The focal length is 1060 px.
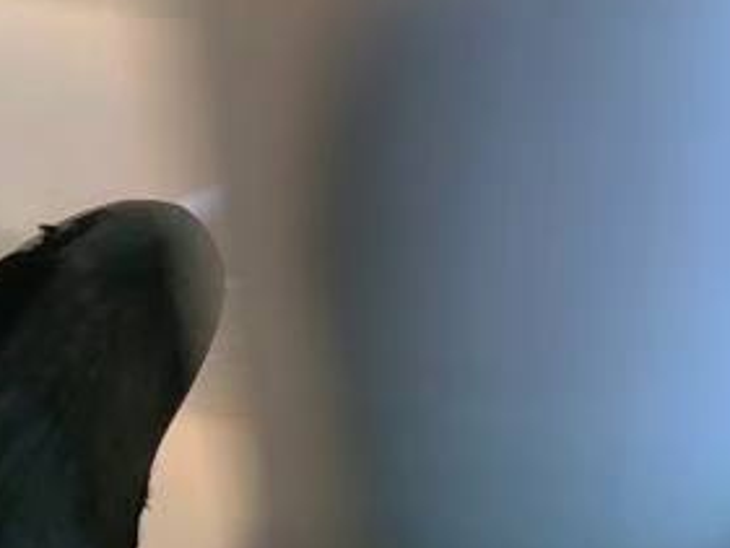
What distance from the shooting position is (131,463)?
0.09 m

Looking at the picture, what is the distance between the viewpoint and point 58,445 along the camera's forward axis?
0.07m

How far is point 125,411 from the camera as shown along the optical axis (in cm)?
8.3

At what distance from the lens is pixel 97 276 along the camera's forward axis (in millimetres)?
81

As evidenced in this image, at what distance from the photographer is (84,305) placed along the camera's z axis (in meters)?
0.08

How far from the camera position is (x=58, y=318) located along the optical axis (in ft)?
0.25

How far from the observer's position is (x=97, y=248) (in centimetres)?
8.3

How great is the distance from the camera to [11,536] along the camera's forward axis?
6.9 centimetres
